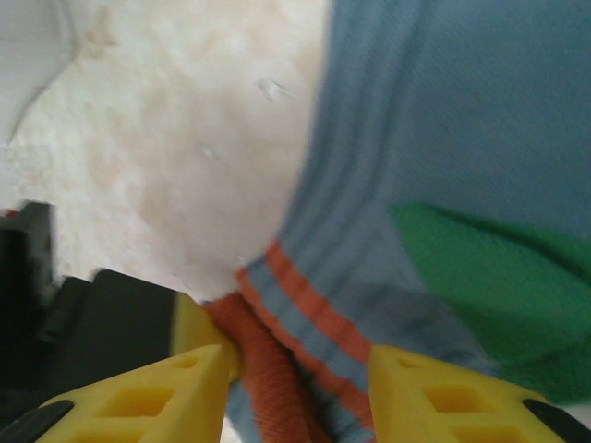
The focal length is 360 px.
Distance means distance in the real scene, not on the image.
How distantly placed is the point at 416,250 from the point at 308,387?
7.3cm

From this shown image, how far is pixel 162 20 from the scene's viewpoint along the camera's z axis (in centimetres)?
18.0

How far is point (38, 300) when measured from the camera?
0.128 m

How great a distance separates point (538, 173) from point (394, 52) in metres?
0.049

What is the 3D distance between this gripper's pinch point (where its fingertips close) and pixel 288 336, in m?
0.042

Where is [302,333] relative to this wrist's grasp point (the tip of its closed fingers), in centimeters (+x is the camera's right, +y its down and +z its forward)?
(0.2, 0.4, 3.7)

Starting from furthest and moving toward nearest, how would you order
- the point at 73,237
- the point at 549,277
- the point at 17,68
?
the point at 73,237
the point at 17,68
the point at 549,277

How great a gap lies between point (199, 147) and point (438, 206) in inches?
4.85

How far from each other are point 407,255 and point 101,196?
0.258m

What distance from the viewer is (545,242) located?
0.084 metres

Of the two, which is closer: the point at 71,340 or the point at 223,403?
the point at 223,403

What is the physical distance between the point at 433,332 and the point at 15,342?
0.422ft

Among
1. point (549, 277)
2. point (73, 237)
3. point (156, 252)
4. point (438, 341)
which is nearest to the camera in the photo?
point (549, 277)

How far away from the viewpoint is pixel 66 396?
6.6 centimetres

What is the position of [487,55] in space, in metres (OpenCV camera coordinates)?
(0.046, -0.041, 0.086)

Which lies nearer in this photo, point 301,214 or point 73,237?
point 301,214

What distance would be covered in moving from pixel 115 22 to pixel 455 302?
23.5 centimetres

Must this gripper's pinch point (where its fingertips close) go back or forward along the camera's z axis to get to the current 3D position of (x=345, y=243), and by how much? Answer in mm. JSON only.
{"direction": "forward", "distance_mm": 23}

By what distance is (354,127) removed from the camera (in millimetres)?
113

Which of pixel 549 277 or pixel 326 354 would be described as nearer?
pixel 549 277

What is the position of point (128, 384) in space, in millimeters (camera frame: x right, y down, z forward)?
(-32, 31, 70)

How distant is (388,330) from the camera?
109 millimetres

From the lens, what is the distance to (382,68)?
10.3 centimetres

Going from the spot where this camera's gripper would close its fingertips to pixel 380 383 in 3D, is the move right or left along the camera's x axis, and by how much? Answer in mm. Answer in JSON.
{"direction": "right", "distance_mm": 19}

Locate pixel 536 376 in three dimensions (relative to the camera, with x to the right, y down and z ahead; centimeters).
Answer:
(5.5, 3.4, 8.2)

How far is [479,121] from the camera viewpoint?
89 millimetres

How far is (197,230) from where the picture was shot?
0.195 m
